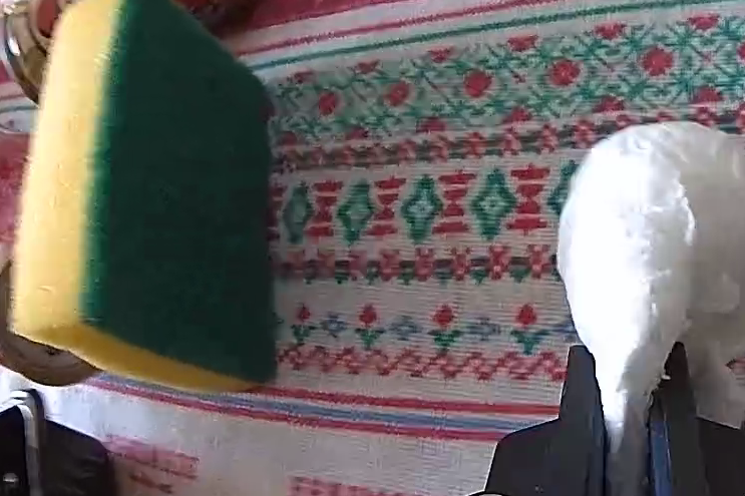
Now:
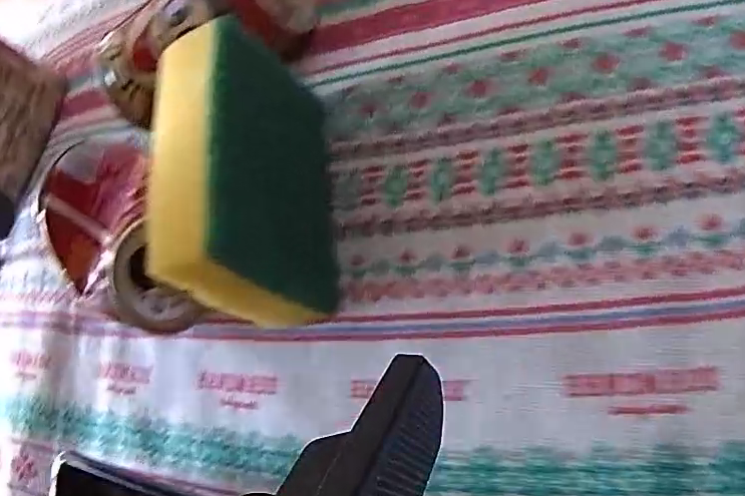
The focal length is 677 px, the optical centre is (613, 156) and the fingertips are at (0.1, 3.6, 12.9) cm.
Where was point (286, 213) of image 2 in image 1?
[199, 243]
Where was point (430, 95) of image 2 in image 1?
[410, 90]
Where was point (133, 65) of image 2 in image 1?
[38, 27]
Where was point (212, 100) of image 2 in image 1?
[107, 81]
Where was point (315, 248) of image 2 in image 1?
[239, 293]
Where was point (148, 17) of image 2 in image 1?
out of view
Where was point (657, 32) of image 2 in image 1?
[726, 24]
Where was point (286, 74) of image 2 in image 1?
[218, 51]
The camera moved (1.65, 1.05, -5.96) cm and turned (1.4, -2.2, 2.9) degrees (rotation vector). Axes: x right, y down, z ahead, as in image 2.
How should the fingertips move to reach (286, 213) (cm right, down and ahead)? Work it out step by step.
In image 1: (199, 243)
Lens distortion: too large to triangulate
Estimated depth: about 19.3 cm
Right of the camera: about -10.2 cm
Down from the camera: about 1.8 cm
From the fingertips = (right, down, depth) - fingertips = (-10.2, 1.8, 19.3) - (0.1, 3.6, 12.9) = (-10.3, -1.8, 6.4) cm
Between the fingers? no
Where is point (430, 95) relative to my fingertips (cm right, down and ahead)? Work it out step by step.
In image 1: (410, 90)
Lens distortion: small
With the camera's turn undone = (410, 90) rotated by (-1.4, 2.2, -2.9) degrees = (436, 117)
Disparity in y = 117 - 95 = 22 px
Pixels from centre = 117 - 156 = -39 px
Depth = (focal length * move down - pixels from centre * move ahead) / disparity = (677 * 1.05 - (-39) * (-5.96)) / 22 = (710.85 - 232.44) / 22 = 478.41 / 22 = 21.7 cm
Right of the camera = (x - centre x) * depth / focal length = (430 - 613) * 21.7 / 677 = -5.9 cm
Down from the camera = (y - centre y) * depth / focal length = (95 - 156) * 21.7 / 677 = -2.0 cm
From the fingertips = (right, down, depth) - fingertips = (-5.9, -2.0, 21.7) - (0.1, 3.6, 12.9) = (-6.0, -5.6, 8.8) cm
Between the fingers? no
